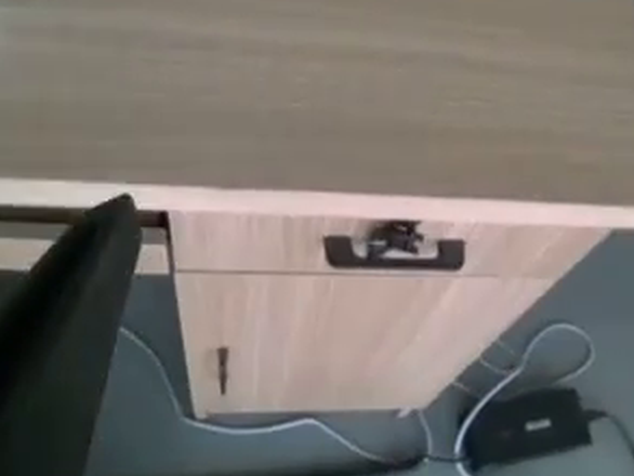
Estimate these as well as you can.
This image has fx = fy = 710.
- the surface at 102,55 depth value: 459 millimetres
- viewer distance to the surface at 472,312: 650 millimetres
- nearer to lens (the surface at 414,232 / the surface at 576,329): The surface at 414,232
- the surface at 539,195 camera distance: 448 millimetres
